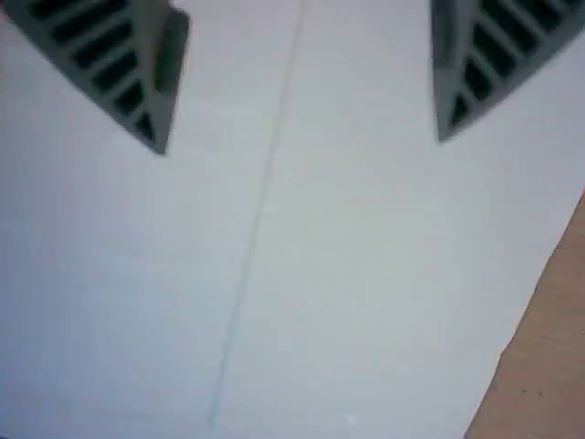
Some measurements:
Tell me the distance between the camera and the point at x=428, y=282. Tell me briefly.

It's about 0.318 metres away.

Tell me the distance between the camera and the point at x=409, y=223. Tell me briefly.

It's about 0.307 metres away.

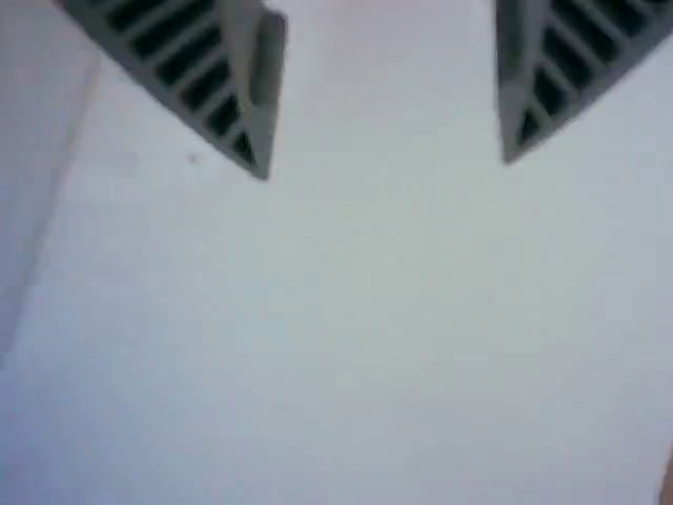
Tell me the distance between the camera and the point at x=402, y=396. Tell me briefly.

It's about 0.199 metres away.

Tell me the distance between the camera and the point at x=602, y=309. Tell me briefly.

It's about 0.190 metres away.

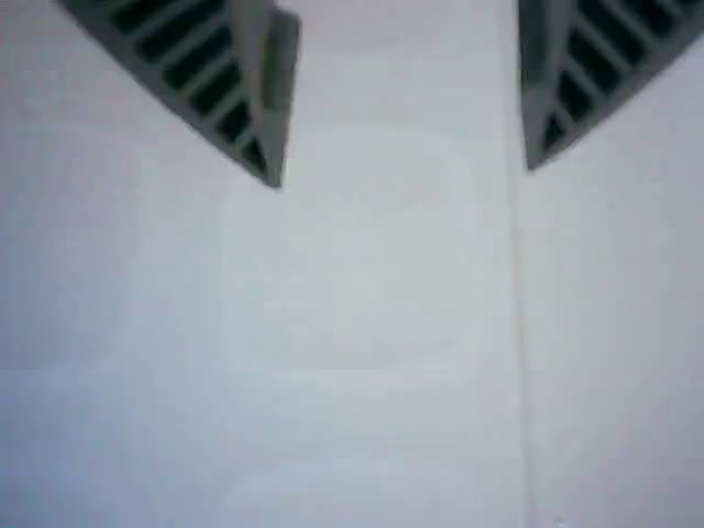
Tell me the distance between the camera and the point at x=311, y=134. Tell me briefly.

It's about 0.223 metres away.

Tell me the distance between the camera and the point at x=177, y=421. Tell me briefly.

It's about 0.251 metres away.

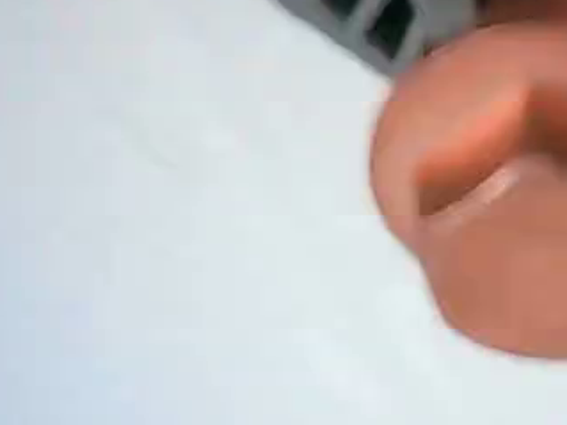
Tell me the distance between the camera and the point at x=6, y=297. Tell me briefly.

It's about 0.389 metres away.

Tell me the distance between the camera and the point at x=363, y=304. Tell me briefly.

It's about 0.343 metres away.

